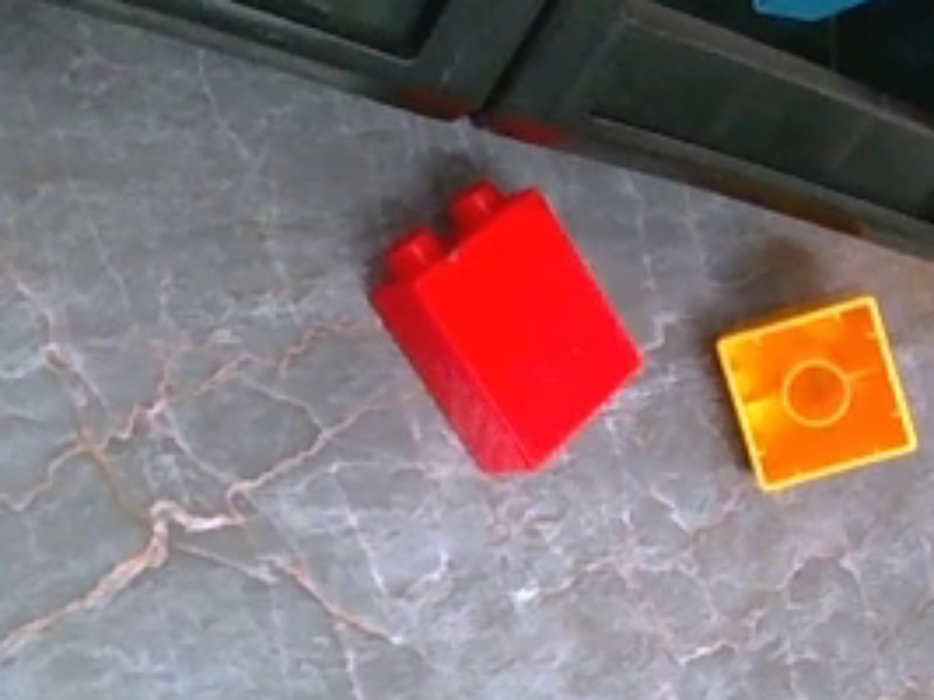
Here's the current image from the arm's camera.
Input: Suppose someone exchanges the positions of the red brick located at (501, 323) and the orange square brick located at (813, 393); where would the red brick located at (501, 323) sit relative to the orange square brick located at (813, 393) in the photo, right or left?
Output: right
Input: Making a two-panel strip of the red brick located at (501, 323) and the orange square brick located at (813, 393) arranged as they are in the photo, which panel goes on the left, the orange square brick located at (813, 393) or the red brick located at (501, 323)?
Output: the red brick
